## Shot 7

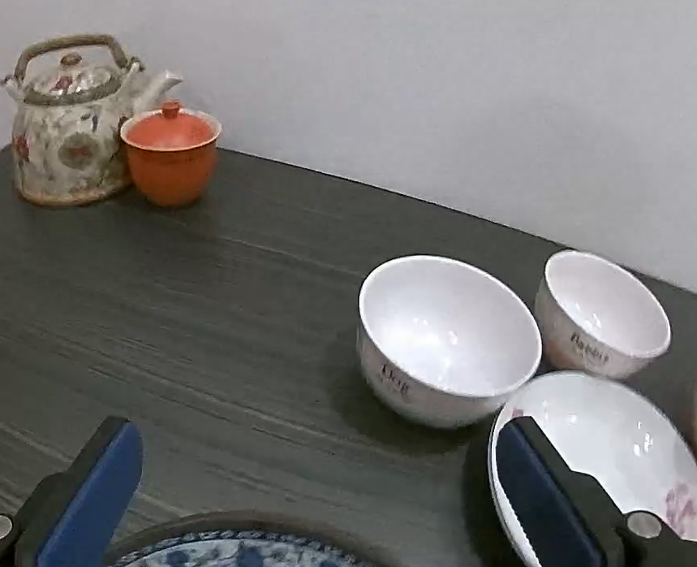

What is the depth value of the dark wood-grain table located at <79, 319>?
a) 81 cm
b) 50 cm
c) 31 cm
c
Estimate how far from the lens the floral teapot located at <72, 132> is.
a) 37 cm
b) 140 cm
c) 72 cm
a
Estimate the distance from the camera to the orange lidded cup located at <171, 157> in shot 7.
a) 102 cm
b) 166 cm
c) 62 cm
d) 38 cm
d
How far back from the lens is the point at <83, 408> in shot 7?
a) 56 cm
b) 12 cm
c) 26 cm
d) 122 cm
c
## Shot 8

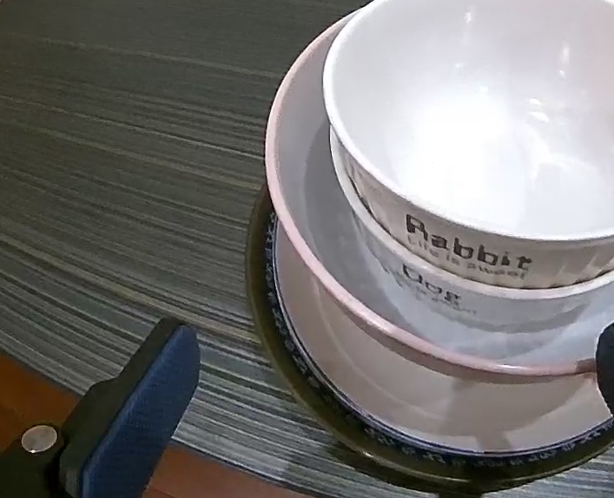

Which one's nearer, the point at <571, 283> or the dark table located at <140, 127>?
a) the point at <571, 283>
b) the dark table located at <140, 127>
a
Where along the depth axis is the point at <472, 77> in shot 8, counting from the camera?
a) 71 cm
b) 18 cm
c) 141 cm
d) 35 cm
b
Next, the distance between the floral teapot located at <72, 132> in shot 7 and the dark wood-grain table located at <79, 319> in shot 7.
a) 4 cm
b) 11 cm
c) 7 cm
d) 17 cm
d
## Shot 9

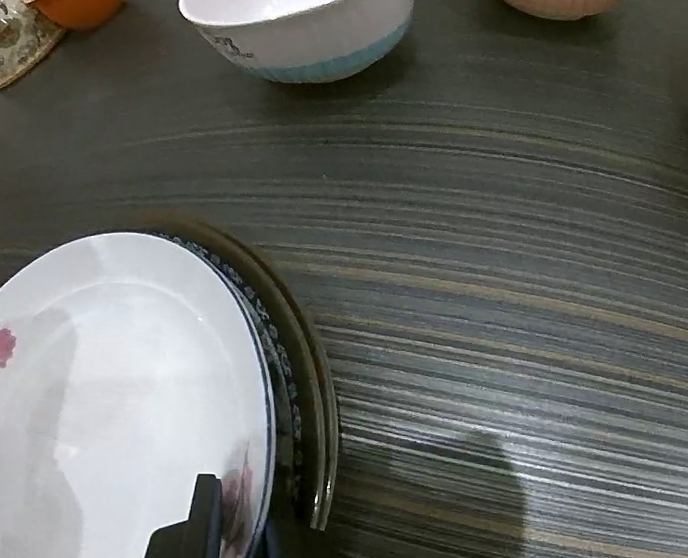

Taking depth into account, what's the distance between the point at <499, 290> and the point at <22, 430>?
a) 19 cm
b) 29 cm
a
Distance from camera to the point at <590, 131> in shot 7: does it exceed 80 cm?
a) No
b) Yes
a
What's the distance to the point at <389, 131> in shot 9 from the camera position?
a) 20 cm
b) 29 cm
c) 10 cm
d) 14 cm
a
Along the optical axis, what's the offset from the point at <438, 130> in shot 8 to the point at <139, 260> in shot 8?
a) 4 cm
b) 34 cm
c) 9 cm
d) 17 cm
c
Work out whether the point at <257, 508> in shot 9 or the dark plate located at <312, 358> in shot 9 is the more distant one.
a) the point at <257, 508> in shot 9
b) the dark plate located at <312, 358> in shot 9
b
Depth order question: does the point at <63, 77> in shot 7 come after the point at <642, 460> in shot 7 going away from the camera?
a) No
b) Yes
b
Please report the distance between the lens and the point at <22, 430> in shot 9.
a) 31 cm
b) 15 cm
b
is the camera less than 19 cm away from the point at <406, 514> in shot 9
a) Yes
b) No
a
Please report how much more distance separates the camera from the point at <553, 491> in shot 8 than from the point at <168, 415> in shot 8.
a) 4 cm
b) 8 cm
b
